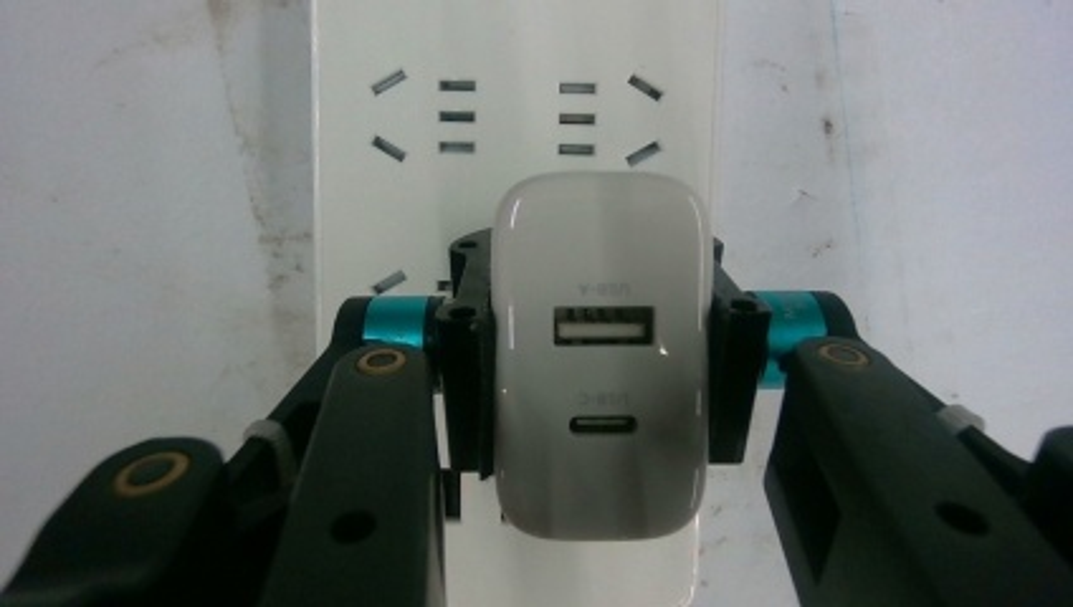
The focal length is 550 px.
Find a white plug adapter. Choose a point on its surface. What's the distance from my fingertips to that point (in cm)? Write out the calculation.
Where the fingertips would meet: pixel (579, 335), depth ≈ 11.2 cm
White plug adapter: pixel (601, 236), depth ≈ 7.8 cm
Ahead = object depth - fingertip depth = 7.8 - 11.2 = -3.4 cm
Right of the fingertips ≈ 0.0 cm
Down from the fingertips ≈ -1.6 cm
Distance = sqrt(ahead^2 + right^2 + down^2) = sqrt((-3.4)^2 + 0.0^2 + (-1.6)^2) = 3.8 cm
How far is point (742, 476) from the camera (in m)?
0.154
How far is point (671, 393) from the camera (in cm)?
7.9
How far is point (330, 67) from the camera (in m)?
0.115
